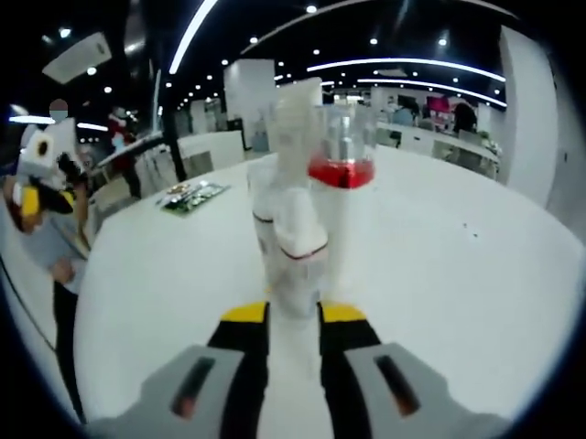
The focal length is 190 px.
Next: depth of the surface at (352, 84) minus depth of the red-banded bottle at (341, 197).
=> The gap is 458.8 centimetres.
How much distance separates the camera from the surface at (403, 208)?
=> Estimated at 31.9 centimetres.
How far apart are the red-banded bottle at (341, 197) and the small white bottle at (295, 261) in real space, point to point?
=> About 5.1 centimetres.
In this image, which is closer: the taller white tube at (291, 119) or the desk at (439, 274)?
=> That would be the taller white tube.
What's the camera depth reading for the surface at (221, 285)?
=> Maybe 20.1 centimetres.
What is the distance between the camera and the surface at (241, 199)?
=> Looks like 39.2 centimetres.
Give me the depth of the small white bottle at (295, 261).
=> It's 12.4 centimetres away.
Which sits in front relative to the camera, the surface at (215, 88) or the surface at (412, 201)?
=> The surface at (412, 201) is nearer the lens.
